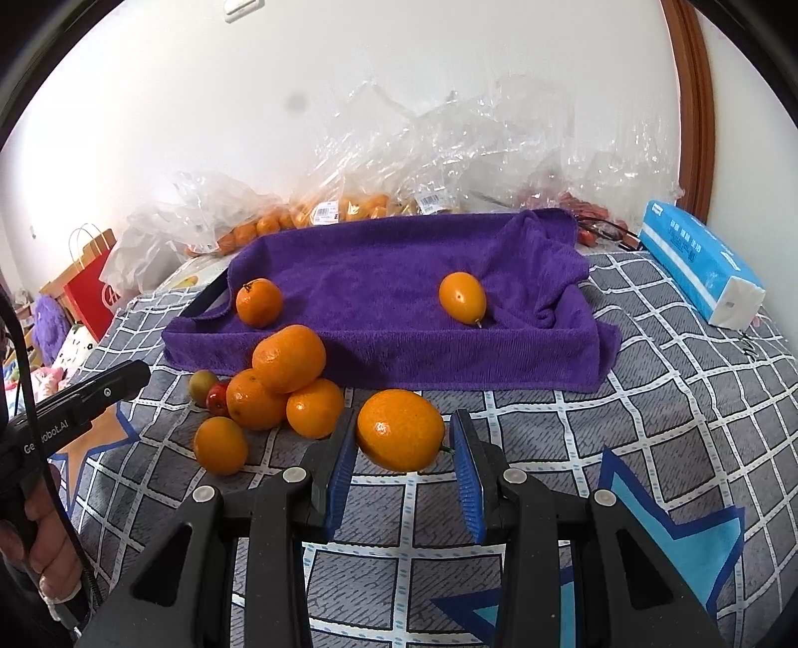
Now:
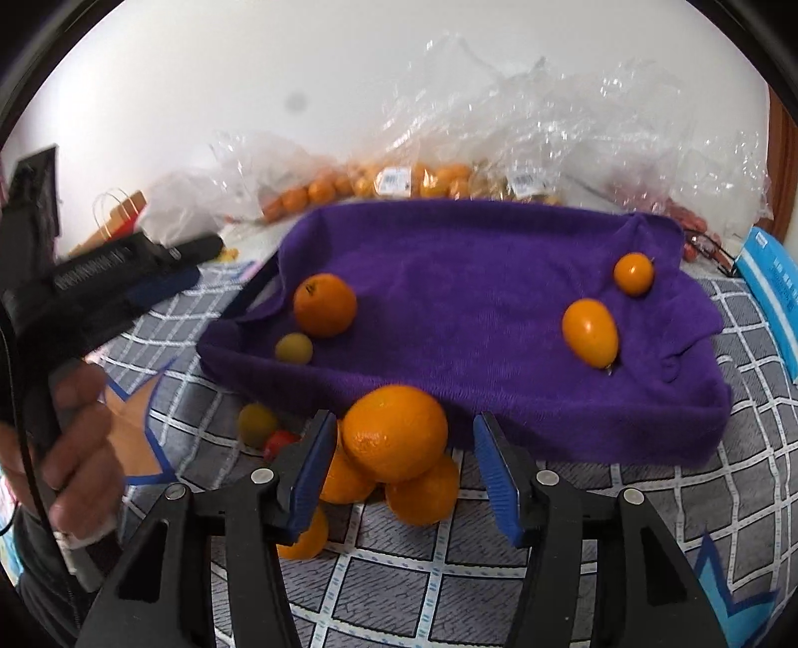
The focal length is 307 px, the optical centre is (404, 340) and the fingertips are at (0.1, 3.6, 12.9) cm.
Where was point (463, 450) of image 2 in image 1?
[353, 388]
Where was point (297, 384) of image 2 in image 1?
[232, 349]
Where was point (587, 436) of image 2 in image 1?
[445, 361]
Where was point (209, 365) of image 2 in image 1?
[171, 349]
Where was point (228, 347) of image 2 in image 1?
[185, 331]
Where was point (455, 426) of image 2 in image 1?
[340, 363]
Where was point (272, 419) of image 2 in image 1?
[211, 376]
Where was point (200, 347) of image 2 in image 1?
[164, 338]
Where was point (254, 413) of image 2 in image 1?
[199, 375]
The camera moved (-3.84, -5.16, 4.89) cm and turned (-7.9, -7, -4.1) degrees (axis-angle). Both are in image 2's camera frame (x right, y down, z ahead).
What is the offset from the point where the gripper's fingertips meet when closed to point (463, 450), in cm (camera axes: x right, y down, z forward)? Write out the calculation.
In image 1: (353, 388)
Lens distortion: small
Without the rotation = (353, 388) rotated by (7.9, 7, 4.1) degrees = (390, 343)
Disparity in y = 343 - 450 = -107 px
Pixels from centre = 343 - 340 = 3 px
Depth = (focal length × move down - pixels from centre × move ahead) / disparity = (307 × (-5.16) - 3 × 4.89) / (-107) = (-1584.12 - 14.67) / (-107) = -1598.79 / (-107) = 14.9 cm
Right of the camera ≈ 3.0 cm
Down from the camera ≈ 5.7 cm
Offset = (right, down, depth) - fingertips = (3.0, 5.7, 14.9) - (0.1, 3.6, 12.9) = (2.9, 2.1, 2.0) cm
Between the fingers? no
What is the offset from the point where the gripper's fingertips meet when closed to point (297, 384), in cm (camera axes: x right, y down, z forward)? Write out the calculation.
In image 1: (232, 349)
Lens distortion: large, but it has little effect on this depth
Without the rotation = (232, 349) rotated by (7.9, 7, 4.1) degrees = (279, 297)
Disparity in y = 297 - 384 = -87 px
Pixels from centre = 297 - 340 = -43 px
Depth = (focal length × move down - pixels from centre × move ahead) / disparity = (307 × (-5.16) - (-43) × 4.89) / (-87) = (-1584.12 - (-210.27)) / (-87) = -1373.85 / (-87) = 15.8 cm
Right of the camera ≈ -5.8 cm
Down from the camera ≈ 2.4 cm
Offset = (right, down, depth) - fingertips = (-5.8, 2.4, 15.8) - (0.1, 3.6, 12.9) = (-5.9, -1.2, 2.9) cm
Between the fingers? no
